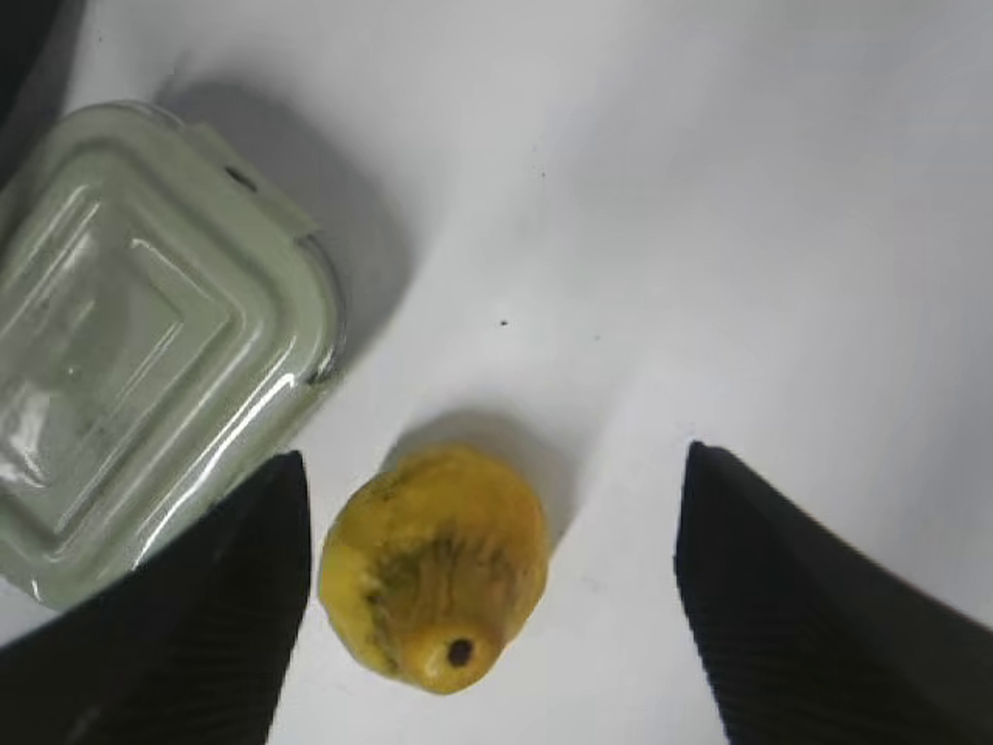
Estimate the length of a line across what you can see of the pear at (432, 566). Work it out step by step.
True span: about 7.5 cm
Endpoints: (366, 667), (504, 459)
Apparent span = sqrt((504 - 366)^2 + (667 - 459)^2) = 250 px
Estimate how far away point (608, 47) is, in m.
0.248
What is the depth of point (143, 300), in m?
0.215
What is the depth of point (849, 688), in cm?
7.0
